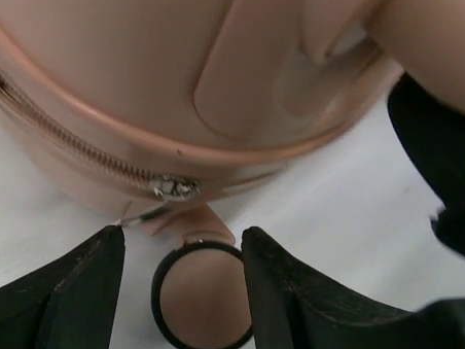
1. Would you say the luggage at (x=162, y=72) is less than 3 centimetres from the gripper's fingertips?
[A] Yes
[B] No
[B]
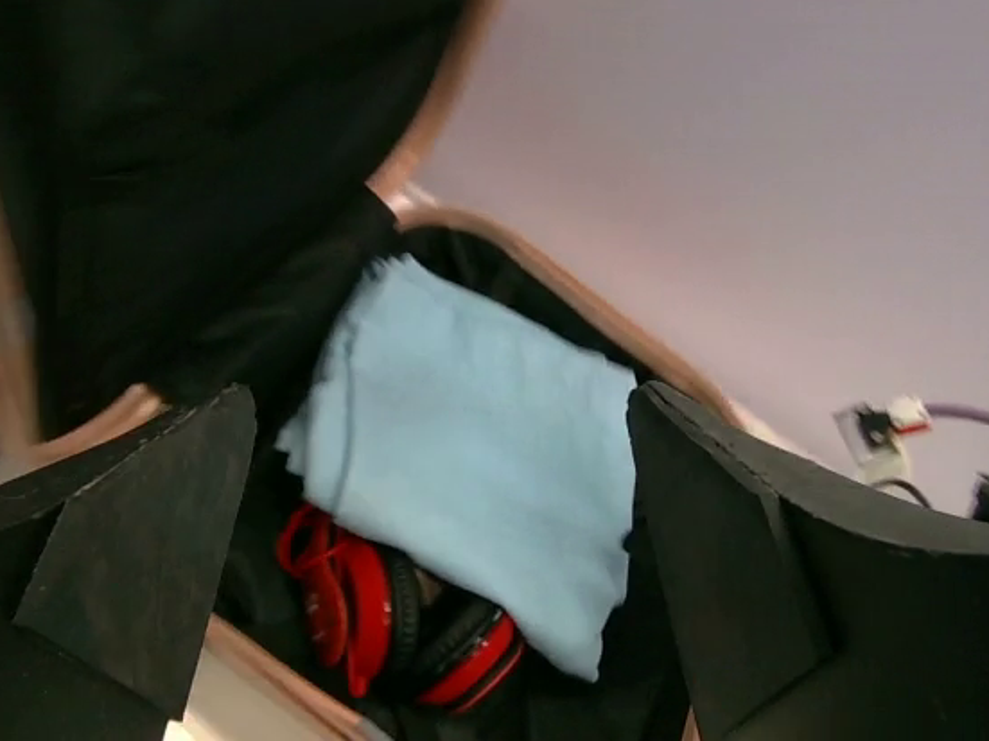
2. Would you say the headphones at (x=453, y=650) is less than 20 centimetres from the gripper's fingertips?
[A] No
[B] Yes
[A]
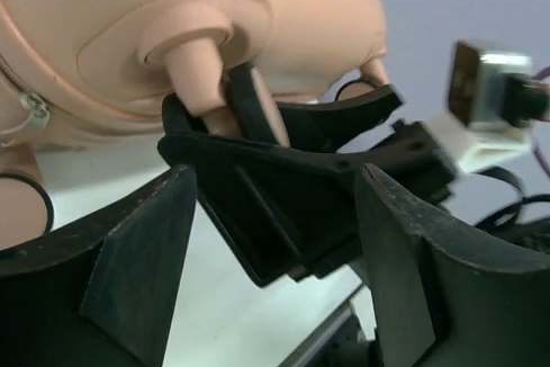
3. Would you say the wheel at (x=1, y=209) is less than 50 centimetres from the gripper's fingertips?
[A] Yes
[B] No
[A]
